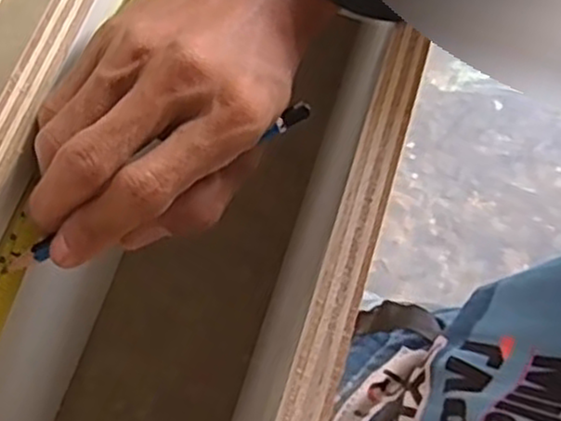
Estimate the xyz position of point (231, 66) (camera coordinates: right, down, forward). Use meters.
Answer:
(-0.018, -0.052, 0.257)

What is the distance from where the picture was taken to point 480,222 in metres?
1.473

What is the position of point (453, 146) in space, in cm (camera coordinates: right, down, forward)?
(34.6, -13.6, 151.5)

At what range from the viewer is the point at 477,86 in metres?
1.553

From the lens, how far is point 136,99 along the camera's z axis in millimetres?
245

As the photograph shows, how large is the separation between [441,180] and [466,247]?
137 mm

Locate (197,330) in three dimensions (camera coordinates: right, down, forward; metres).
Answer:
(-0.067, 0.091, 0.574)

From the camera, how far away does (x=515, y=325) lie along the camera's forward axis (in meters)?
0.415

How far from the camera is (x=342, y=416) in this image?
19.85 inches

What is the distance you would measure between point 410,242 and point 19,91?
1.228 meters

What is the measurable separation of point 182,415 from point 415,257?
36.91 inches

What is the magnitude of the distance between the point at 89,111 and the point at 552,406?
252 millimetres

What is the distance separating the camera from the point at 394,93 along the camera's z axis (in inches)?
12.47

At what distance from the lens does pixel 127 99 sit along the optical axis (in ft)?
0.804

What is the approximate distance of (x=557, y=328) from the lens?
1.278 ft

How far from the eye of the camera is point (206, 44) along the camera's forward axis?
255mm
